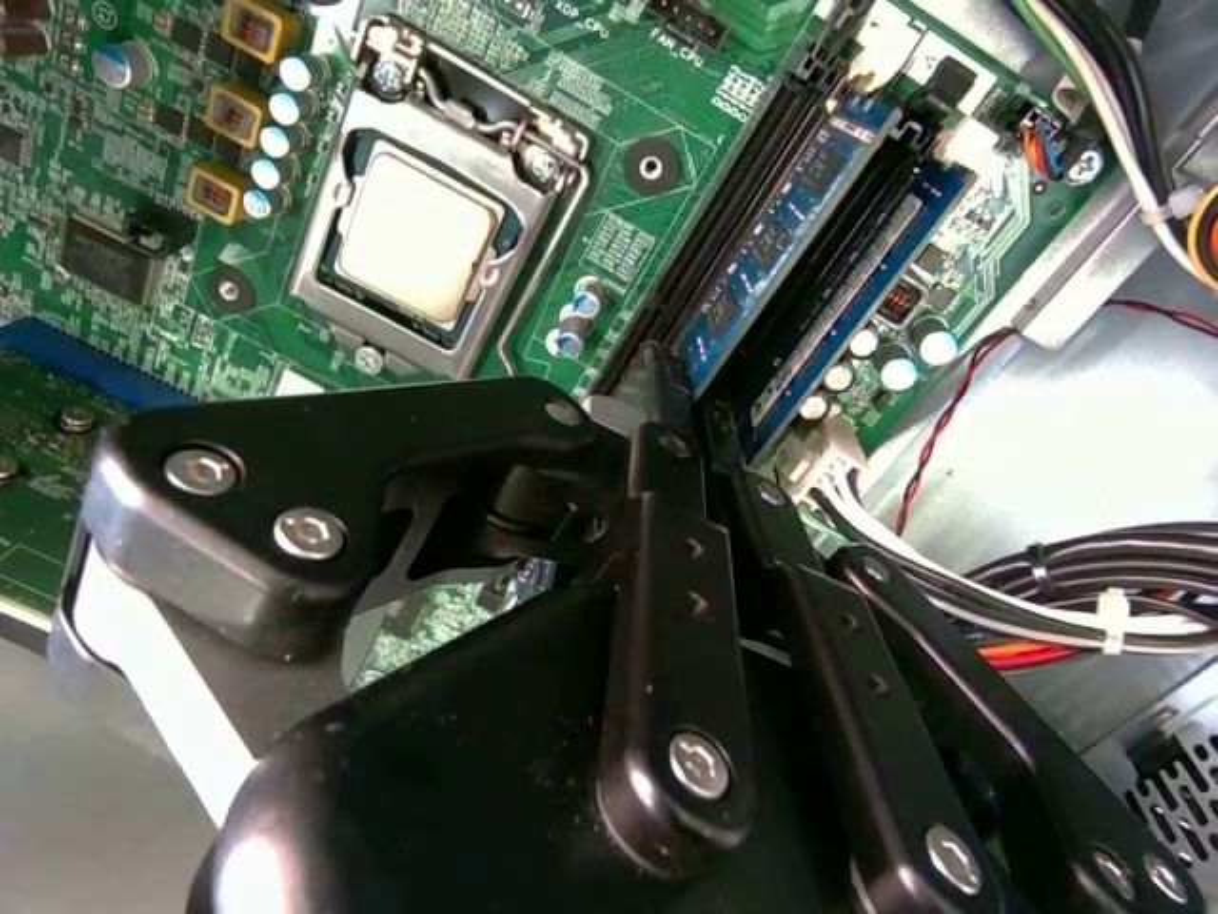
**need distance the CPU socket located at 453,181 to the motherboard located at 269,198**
4.2 cm.

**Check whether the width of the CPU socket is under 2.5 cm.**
No.

